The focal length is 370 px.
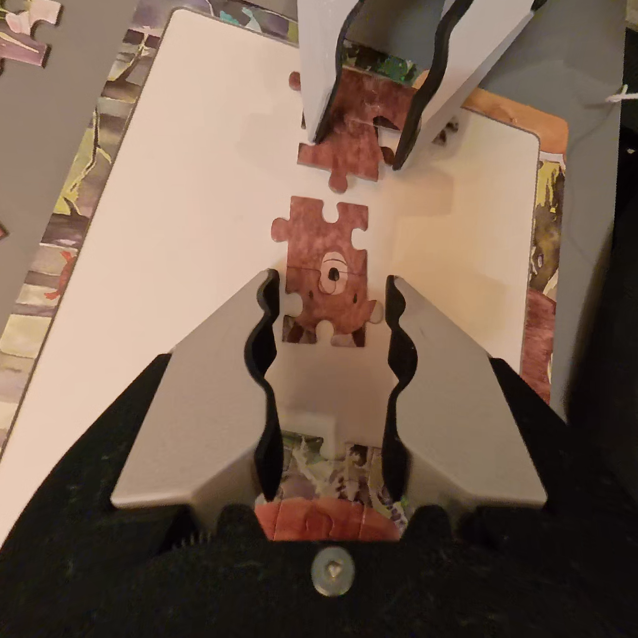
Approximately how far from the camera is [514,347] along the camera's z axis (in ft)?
0.54

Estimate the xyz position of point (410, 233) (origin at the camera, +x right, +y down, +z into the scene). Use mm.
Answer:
(43, -39, 168)

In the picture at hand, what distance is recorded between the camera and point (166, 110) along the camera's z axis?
0.16 meters

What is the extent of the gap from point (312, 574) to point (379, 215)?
145 millimetres

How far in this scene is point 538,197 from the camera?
0.18m

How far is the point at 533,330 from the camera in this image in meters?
0.17

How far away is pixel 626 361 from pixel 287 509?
6.11 inches

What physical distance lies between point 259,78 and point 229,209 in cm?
6.5

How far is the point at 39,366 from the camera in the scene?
13.6 cm

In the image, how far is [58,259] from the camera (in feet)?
0.47

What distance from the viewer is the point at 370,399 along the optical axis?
0.497 feet

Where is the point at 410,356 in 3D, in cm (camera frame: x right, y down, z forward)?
(2.5, 1.0, 9.9)

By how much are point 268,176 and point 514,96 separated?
14.1cm

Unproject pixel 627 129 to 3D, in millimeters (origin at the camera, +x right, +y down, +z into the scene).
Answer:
(242, -147, 276)

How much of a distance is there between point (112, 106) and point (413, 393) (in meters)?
0.16

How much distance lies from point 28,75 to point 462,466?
205 mm

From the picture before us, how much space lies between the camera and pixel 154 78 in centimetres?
16.2

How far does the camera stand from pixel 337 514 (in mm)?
141
